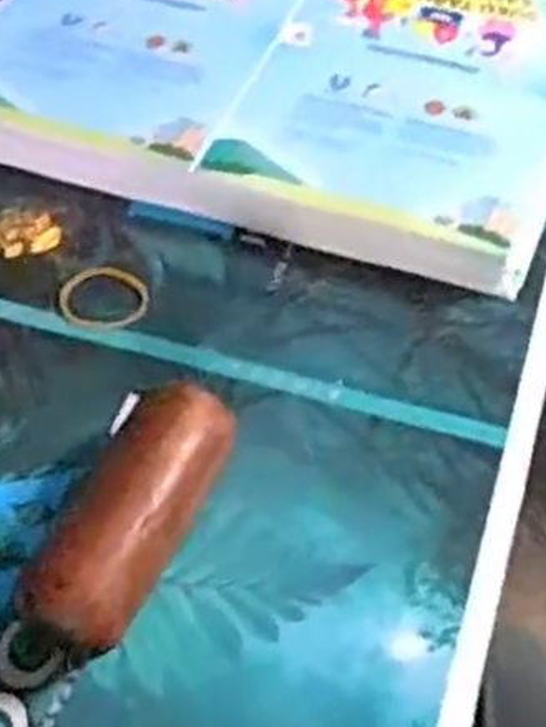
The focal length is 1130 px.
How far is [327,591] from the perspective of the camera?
1.443 feet

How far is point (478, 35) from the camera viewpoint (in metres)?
0.583

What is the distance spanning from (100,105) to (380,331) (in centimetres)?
18.2

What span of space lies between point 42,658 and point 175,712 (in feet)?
0.173

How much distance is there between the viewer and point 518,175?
0.525 m

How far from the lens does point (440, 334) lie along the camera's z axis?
0.503m

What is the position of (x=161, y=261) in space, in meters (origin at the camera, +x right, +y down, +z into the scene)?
(-0.052, -0.049, 0.539)

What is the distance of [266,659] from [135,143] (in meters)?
0.251

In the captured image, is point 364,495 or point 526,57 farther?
point 526,57

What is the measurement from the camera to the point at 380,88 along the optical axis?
55.8 centimetres

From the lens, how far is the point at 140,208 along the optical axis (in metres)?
0.556

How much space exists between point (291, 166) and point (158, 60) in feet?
0.348

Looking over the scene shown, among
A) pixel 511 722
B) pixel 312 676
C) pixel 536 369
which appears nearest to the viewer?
pixel 312 676

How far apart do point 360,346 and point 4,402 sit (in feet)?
0.509

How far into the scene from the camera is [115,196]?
55.9cm

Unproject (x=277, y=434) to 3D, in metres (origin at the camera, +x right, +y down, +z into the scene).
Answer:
(0.003, 0.028, 0.479)

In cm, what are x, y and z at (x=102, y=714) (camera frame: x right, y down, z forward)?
(-5.9, 12.1, 41.9)

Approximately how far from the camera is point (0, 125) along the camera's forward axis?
0.565 metres

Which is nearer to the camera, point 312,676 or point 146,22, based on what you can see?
point 312,676

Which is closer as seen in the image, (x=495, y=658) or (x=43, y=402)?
(x=43, y=402)

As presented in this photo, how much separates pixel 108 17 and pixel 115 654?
13.33 inches

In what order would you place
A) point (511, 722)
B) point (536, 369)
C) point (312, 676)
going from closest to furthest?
point (312, 676) → point (536, 369) → point (511, 722)

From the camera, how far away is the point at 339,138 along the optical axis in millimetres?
538
